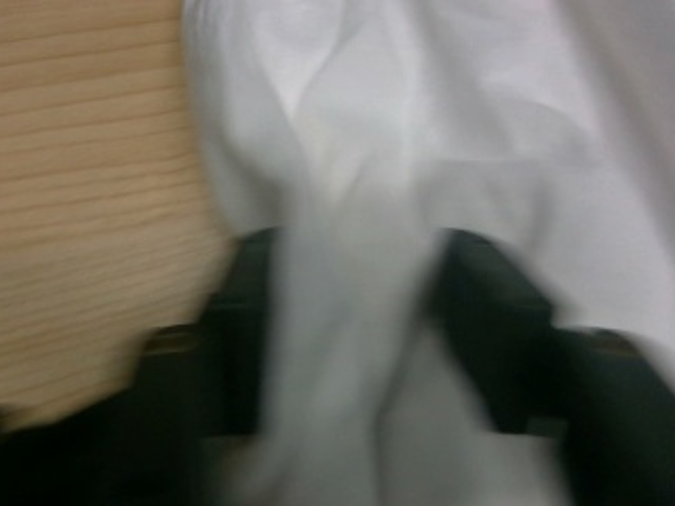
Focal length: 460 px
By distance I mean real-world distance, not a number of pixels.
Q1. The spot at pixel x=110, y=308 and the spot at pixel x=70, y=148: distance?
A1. approx. 49 mm

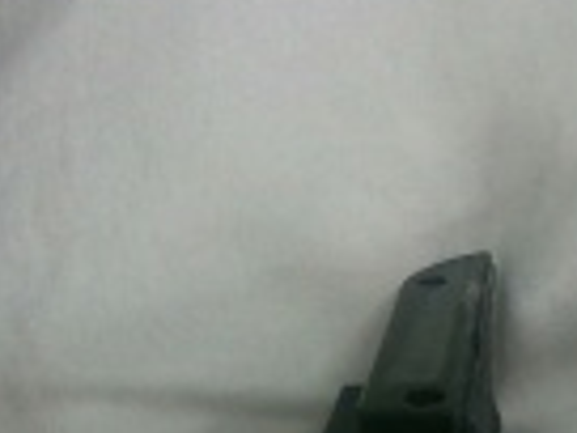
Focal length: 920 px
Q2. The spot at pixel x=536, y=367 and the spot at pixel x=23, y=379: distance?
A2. approx. 65 mm

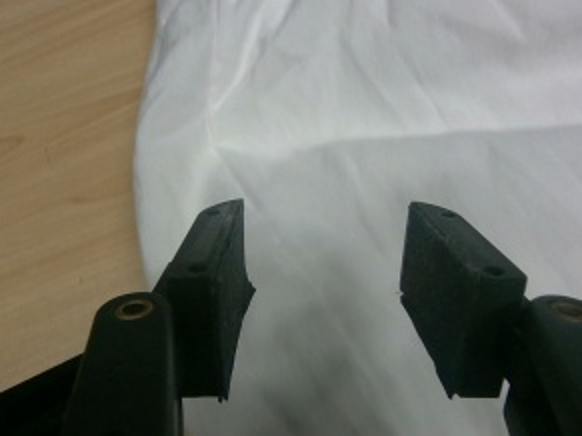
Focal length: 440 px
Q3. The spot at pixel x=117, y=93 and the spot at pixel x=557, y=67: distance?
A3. approx. 211 mm

